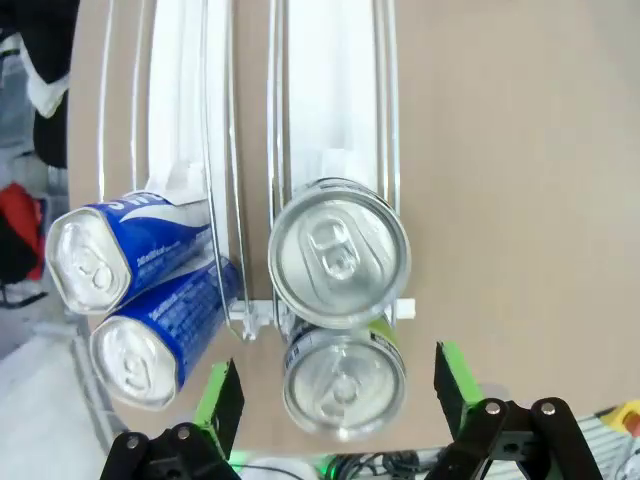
What's the range from the camera to pixel (425, 297)? I need it in inches. Roughly is fine. 12
Are the camera and pixel (168, 376) separated by more than 3 inches? Yes
How far into the scene is pixel (335, 397), counting from the camera? I need it in inches. Roughly is fine. 6
Estimate how far from the lens pixel (434, 269) is. I need it in inches. Roughly is fine. 11
